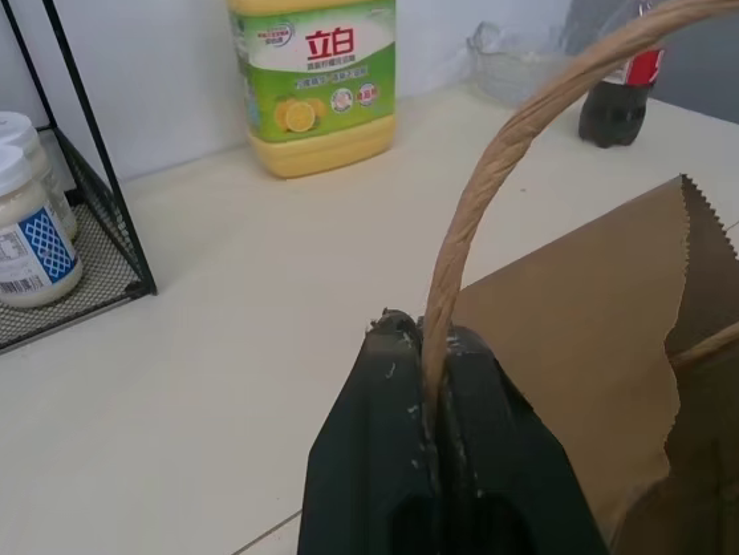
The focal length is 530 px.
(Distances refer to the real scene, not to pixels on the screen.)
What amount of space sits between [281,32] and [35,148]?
0.658ft

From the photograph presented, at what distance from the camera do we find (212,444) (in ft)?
0.902

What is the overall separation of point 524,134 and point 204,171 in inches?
19.61

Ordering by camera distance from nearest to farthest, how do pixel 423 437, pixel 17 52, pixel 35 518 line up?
pixel 423 437
pixel 35 518
pixel 17 52

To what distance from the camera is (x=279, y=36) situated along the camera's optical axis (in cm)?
41.9

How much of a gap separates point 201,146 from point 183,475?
0.377m

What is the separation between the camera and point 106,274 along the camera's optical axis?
0.389 meters

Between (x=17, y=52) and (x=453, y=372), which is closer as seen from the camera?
(x=453, y=372)

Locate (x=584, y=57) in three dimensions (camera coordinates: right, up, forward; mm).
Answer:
(27, 28, 65)

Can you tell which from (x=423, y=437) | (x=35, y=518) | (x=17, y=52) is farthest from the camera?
(x=17, y=52)

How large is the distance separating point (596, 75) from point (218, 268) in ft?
1.181

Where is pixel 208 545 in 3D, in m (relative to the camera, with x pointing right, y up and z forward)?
(-0.073, -0.121, 0.233)

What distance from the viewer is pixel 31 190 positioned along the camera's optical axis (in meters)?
0.328

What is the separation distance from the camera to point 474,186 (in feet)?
0.230

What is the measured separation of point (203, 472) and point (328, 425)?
224 mm

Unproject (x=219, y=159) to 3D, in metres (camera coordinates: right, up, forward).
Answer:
(-0.155, 0.121, 0.543)

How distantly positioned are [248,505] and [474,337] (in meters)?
0.210

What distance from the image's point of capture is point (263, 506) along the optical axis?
247 mm

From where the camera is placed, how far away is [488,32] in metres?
0.683

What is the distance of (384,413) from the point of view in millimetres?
65

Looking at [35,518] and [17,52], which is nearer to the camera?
[35,518]

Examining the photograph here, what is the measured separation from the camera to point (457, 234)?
0.241 feet
